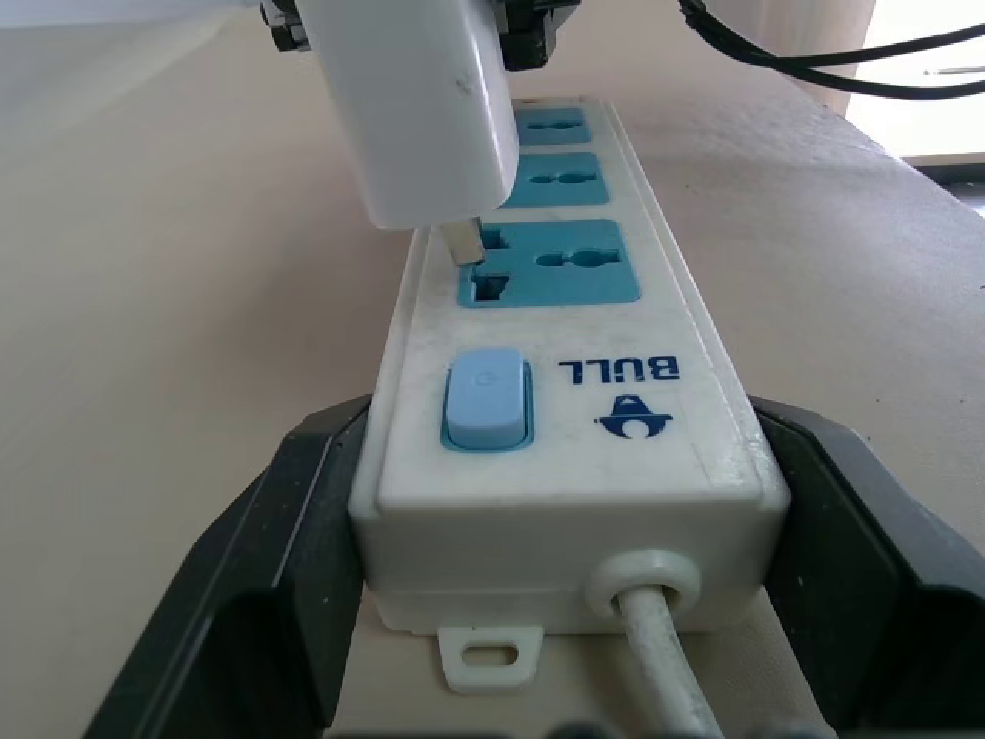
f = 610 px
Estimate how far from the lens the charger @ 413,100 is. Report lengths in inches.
3.3 inches

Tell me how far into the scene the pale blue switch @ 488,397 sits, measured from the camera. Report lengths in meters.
0.088 meters

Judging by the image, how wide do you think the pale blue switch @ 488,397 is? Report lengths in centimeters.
1.2 centimeters

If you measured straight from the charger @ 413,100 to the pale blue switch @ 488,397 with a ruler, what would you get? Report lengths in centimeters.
4.3 centimeters

